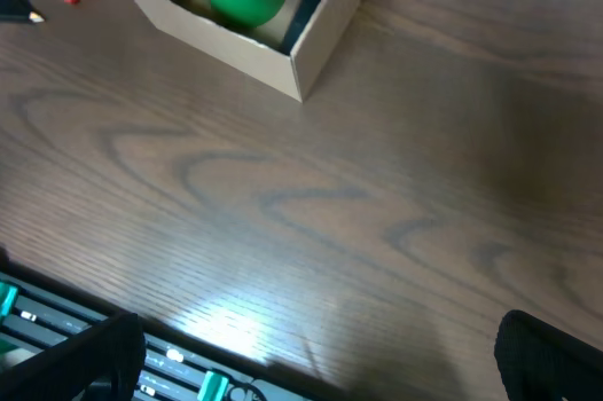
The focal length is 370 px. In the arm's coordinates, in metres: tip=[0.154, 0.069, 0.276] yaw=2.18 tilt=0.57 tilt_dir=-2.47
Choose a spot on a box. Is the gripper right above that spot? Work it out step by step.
Box: pixel (289, 72)
Where the gripper would land: (328, 279)
Offset right in the image ≈ -0.037 m
Offset up in the image ≈ 0.190 m
Image right, in the arm's axes = (cos(yaw), sin(yaw)) = (cos(2.18), sin(2.18)) = (-0.572, 0.820)
Image up, in the arm's axes = (-sin(yaw), cos(yaw)) = (-0.820, -0.572)
Move = offset right × image right + offset up × image up = -0.037 × (-0.572, 0.820) + 0.190 × (-0.820, -0.572) = (-0.135, -0.139) m
Goal = tip + move = (0.154, 0.069) + (-0.135, -0.139) = (0.019, -0.070) m
Length of the move = √((-0.135)² + (-0.139)²) = 0.194 m
Lined up (within 0.02 m)? 0.194 ≥ 0.02, so no
